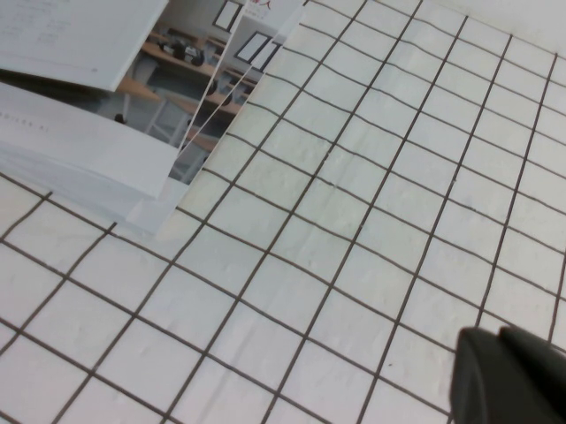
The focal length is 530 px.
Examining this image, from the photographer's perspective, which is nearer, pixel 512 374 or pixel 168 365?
pixel 512 374

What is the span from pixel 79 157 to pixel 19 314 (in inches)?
4.22

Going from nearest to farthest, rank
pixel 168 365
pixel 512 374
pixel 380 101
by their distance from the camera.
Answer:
pixel 512 374 < pixel 168 365 < pixel 380 101

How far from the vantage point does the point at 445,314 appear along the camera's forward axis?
356 millimetres

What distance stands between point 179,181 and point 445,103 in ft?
0.80

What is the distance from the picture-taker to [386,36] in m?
0.50

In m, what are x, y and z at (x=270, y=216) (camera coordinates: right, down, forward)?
(-0.008, -0.005, 0.373)

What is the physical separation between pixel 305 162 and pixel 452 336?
0.529ft

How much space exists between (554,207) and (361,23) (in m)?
0.24

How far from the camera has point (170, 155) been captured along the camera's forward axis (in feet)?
1.22

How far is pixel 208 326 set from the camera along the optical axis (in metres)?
0.32

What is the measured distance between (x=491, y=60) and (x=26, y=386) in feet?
1.54

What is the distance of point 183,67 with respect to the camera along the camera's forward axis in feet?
1.36

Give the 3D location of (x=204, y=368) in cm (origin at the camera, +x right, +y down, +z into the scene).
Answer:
(-4.4, 8.4, 31.0)

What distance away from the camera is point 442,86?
1.575ft

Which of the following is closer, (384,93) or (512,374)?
(512,374)

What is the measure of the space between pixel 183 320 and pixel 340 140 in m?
0.19

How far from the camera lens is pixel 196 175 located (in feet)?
1.24

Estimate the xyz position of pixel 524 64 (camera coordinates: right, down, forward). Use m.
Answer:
(0.232, -0.152, 0.516)

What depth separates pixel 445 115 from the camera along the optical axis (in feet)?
1.51

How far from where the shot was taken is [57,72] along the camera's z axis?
36.3 cm

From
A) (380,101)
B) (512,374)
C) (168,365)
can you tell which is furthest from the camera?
(380,101)

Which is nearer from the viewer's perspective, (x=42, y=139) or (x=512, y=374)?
(x=512, y=374)
